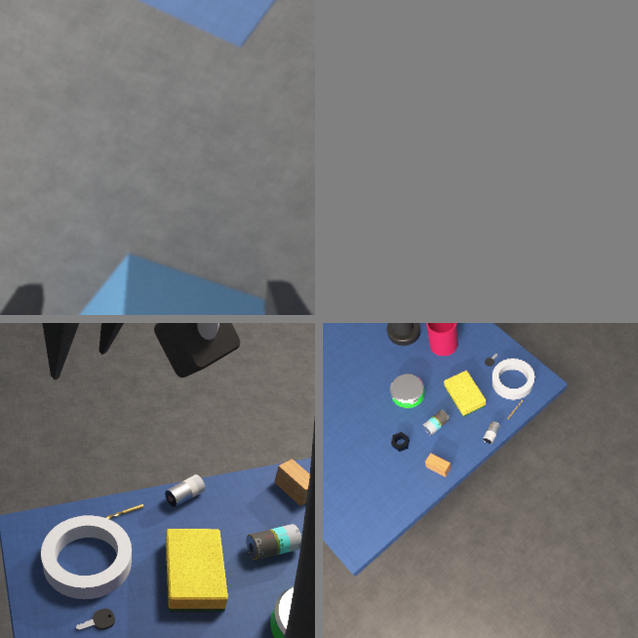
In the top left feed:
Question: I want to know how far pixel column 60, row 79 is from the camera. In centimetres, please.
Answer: About 135.3 centimetres from the camera.

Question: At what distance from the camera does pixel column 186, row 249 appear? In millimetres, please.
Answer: Close to 1715 millimetres.

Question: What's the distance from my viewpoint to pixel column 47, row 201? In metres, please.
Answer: About 1.607 metres from the camera.

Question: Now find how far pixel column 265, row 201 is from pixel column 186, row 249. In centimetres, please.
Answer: Around 25.9 centimetres.

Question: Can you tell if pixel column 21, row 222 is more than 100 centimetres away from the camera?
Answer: Yes.

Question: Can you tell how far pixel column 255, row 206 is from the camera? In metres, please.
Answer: About 1.590 metres from the camera.

